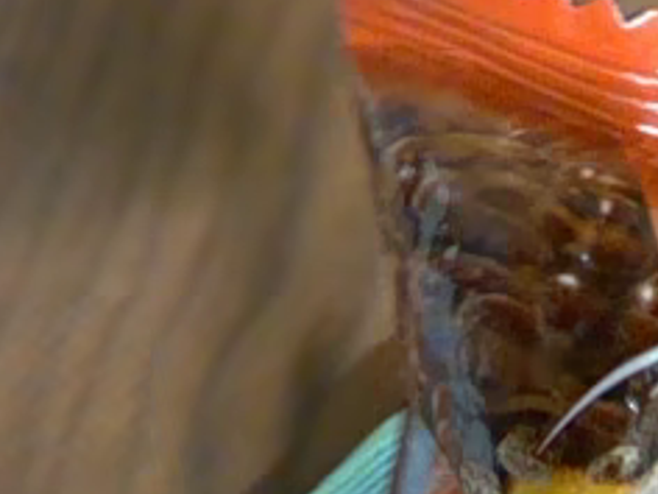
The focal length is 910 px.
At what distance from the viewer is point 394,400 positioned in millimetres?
216

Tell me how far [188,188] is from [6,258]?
47 millimetres

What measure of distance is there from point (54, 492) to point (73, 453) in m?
0.010

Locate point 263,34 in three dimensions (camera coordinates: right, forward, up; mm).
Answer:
(-14, 224, 51)

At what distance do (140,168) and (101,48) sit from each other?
0.100ft

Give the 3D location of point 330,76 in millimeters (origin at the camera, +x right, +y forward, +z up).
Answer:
(1, 220, 41)

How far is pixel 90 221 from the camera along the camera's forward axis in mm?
230

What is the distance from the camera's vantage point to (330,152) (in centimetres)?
22.0

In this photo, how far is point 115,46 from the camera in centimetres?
23.0

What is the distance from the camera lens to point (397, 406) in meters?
0.215

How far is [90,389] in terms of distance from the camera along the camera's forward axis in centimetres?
22.9

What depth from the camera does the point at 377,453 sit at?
204 millimetres

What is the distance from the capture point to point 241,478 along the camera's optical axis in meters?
0.222

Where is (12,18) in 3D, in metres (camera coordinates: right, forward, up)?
(-0.074, 0.235, 0.055)

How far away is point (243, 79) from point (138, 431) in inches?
3.45

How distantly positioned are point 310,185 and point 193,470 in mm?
73

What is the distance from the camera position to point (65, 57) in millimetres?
232
